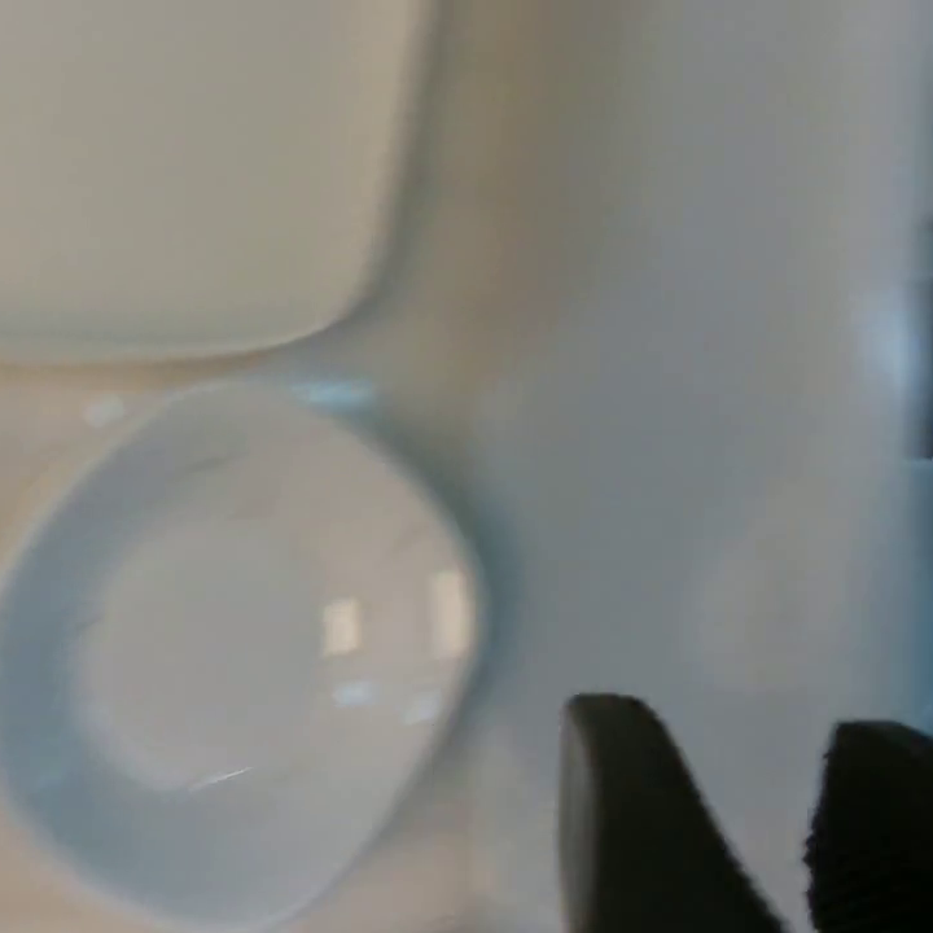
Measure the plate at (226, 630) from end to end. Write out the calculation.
Real size: about 13.6 cm
Endpoints: (67, 872), (362, 439)
Apparent size = sqrt((362 - 67)^2 + (872 - 439)^2) = 524 px
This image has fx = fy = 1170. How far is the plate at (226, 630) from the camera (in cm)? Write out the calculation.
Distance from the camera = focal length * real size / apparent size = 1170 * 13.6 / 524 = 30.4 cm
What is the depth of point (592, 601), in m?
0.314
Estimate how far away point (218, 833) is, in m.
0.312
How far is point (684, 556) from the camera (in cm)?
28.2
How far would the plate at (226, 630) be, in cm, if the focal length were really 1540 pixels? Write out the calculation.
Distance from the camera = focal length * real size / apparent size = 1540 * 13.6 / 524 = 40.0 cm
